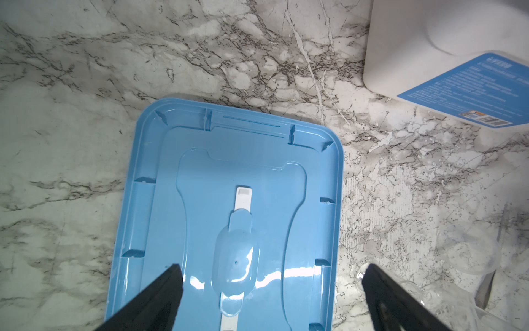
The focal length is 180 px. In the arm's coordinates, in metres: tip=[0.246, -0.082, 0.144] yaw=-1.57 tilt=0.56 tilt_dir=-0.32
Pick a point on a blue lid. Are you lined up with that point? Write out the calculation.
Blue lid: pixel (252, 247)
Going straight down, the gripper lands at: (249, 222)
Error right in the image ≈ 0.004 m
Error up in the image ≈ -0.029 m
Image right, in the arm's axes = (cos(yaw), sin(yaw)) = (cos(-1.57), sin(-1.57)) = (0.001, -1.000)
Image up, in the arm's axes = (-sin(yaw), cos(yaw)) = (1.000, 0.001)
Move = error right × image right + error up × image up = 0.004 × (0.001, -1.000) + (-0.029) × (1.000, 0.001) = (-0.029, -0.004) m
Goal = tip + move = (0.246, -0.082) + (-0.029, -0.004) = (0.217, -0.086) m
Length of the move = √((-0.029)² + (-0.004)²) = 0.029 m
Lined up (within 0.02 m)? 0.029 ≥ 0.02, so no
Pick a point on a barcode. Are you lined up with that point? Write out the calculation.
Barcode: pixel (489, 120)
Going straight down, the gripper lands at: (249, 222)
Error right in the image ≈ 0.340 m
Error up in the image ≈ 0.127 m
Image right, in the arm's axes = (cos(yaw), sin(yaw)) = (cos(-1.57), sin(-1.57)) = (0.001, -1.000)
Image up, in the arm's axes = (-sin(yaw), cos(yaw)) = (1.000, 0.001)
Move = error right × image right + error up × image up = 0.340 × (0.001, -1.000) + 0.127 × (1.000, 0.001) = (0.127, -0.340) m
Goal = tip + move = (0.246, -0.082) + (0.127, -0.340) = (0.373, -0.422) m
Length of the move = √(0.127² + (-0.340)²) = 0.363 m
Lined up (within 0.02 m)? 0.363 ≥ 0.02, so no
